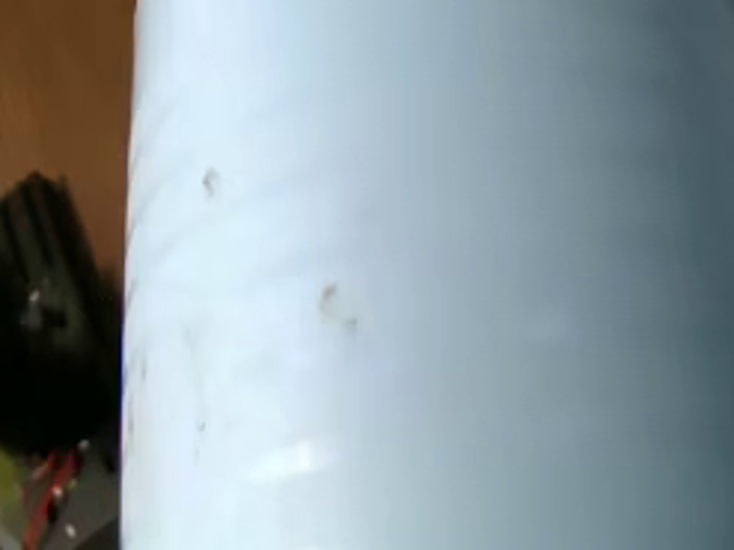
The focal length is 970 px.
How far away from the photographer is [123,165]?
0.68 meters

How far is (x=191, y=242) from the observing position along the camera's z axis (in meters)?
0.08

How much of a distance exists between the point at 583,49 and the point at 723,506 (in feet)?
0.13

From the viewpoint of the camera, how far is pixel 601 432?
0.223 feet

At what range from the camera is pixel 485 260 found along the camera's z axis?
0.07 meters

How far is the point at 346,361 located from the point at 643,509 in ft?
0.08

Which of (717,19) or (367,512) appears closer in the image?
(367,512)

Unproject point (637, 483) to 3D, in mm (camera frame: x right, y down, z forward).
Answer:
(19, 15, 67)

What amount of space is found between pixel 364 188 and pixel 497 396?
0.02 meters

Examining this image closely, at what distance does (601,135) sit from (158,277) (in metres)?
0.04

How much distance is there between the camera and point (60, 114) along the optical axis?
750mm

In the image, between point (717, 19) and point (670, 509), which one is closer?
point (670, 509)

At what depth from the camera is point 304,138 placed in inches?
3.14

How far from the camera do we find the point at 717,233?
78 mm

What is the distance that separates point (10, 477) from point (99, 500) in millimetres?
57

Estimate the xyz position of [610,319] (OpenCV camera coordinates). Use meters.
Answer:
(0.018, 0.003, 0.071)

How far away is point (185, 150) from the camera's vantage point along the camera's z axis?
0.09 meters

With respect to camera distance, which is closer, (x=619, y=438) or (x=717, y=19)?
(x=619, y=438)

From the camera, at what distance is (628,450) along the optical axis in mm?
68

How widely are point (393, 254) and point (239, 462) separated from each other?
0.063ft

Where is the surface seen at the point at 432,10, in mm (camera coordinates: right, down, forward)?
(6, -22, 80)
